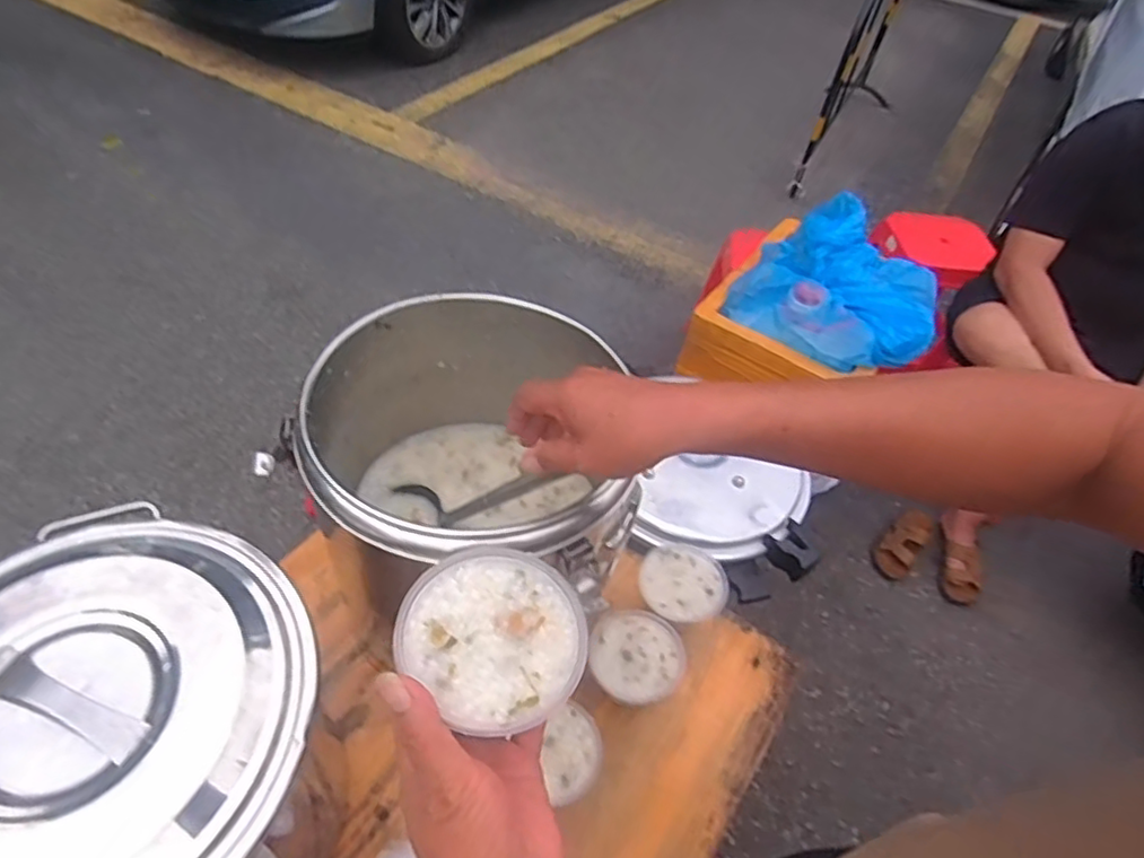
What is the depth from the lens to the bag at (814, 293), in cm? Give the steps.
Edges: (778, 240), (901, 366)
True span parallel to the image plane ≈ 30.5 cm
Span in pixels = √((901 - 778)² + (366 - 240)²) = 176 px
Focal length ≈ 670 px
Depth = focal length × true span / span in pixels = 670 × 30.5 / 176 = 116.1 cm
